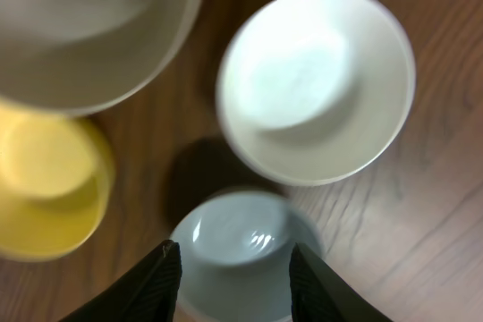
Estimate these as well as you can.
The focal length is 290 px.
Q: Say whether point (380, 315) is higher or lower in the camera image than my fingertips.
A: lower
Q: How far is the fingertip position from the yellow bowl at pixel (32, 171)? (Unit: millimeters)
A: 225
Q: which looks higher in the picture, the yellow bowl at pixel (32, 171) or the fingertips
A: the yellow bowl at pixel (32, 171)
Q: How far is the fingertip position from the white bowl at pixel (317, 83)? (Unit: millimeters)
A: 171
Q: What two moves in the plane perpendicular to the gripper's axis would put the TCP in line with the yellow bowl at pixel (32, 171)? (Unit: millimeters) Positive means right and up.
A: -169, -38
